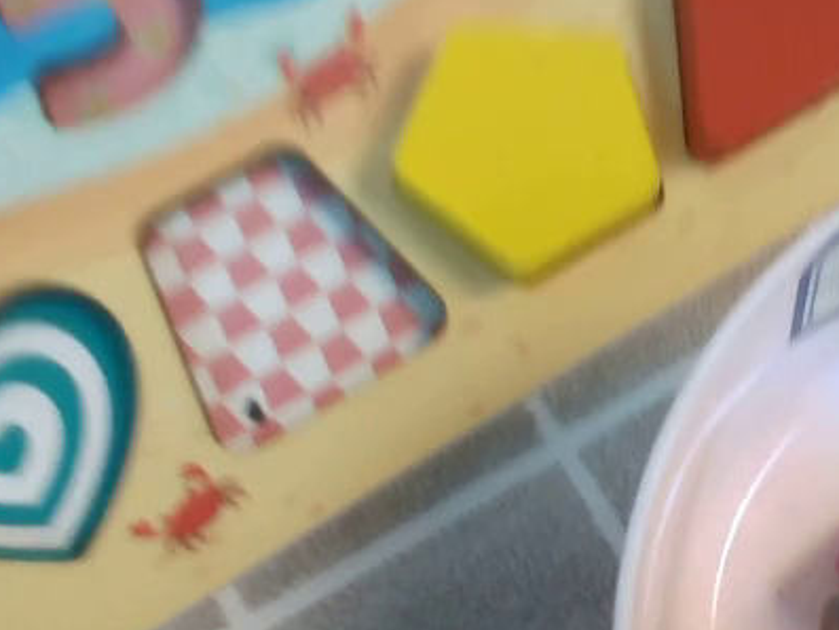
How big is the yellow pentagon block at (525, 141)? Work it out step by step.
Physical size ~ 3.4 cm
Edges: (397, 181), (638, 108)
Size in the image = sqrt((638 - 397)**2 + (181 - 108)**2) = 252 px
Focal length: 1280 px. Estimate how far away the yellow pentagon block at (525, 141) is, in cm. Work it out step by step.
Distance from the camera = focal length * physical size / size in the image = 1280 * 3.4 / 252 = 17.3 cm
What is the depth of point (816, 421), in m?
0.176
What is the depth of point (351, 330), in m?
0.177
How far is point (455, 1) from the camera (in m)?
0.184
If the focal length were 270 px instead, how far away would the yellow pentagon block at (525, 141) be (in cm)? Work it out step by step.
Distance from the camera = focal length * physical size / size in the image = 270 * 3.4 / 252 = 3.6 cm
